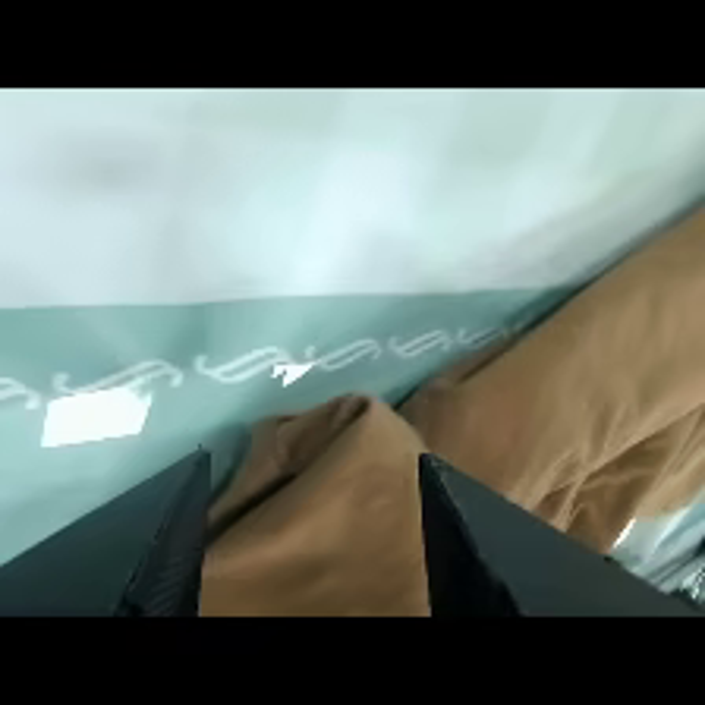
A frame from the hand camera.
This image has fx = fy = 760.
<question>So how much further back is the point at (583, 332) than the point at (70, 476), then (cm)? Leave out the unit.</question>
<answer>9.2</answer>
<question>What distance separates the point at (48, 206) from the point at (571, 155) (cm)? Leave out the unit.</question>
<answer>18.4</answer>
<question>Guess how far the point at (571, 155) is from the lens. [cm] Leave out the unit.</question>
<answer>26.2</answer>
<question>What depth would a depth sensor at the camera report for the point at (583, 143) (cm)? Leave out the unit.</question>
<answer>26.3</answer>
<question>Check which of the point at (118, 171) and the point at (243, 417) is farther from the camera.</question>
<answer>point at (243, 417)</answer>
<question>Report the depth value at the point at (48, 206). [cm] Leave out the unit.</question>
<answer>14.7</answer>
